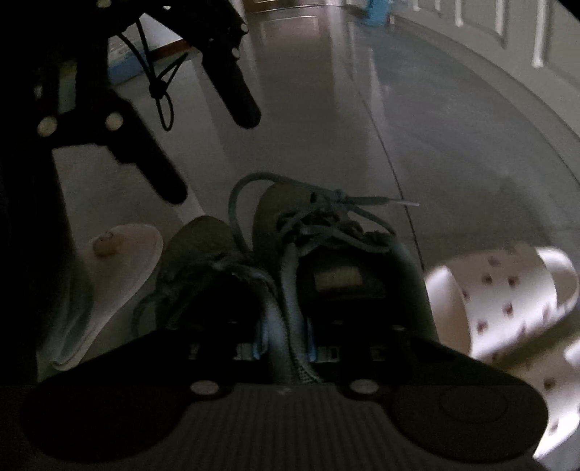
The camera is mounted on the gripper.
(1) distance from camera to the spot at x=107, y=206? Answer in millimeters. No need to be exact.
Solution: Approximately 425 millimetres.
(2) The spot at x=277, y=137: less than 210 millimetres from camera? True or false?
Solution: false
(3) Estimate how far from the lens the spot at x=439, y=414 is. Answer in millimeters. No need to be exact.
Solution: Maybe 42 millimetres.
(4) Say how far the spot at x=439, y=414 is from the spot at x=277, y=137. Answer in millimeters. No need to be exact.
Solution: Around 441 millimetres, point to point.
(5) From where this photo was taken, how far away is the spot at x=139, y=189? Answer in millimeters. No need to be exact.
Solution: I'd say 434 millimetres.
